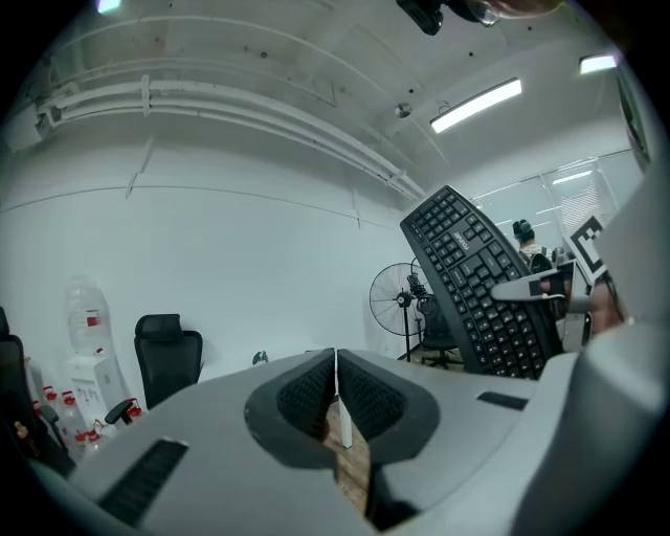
Query: How far is the spot at pixel [428, 208] from me, looking through this camera (feet)?
Result: Around 1.0 ft
Query: How far is the keyboard at pixel [477, 282] from where the picture was taken (feet)?
Result: Around 0.7 ft
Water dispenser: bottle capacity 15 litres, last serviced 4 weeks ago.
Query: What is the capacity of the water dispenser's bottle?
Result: 15 litres
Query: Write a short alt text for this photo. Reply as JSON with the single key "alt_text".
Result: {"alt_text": "Fisheye view from a gripper in a white-walled office, with a black keyboard, office chairs, a water dispenser and a standing fan."}
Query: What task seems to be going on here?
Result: Handling a computer keyboard with grippers
Query: the depth at the spot at pixel [393, 287] (feet)?
Result: Around 5.4 ft
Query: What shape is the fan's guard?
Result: Round
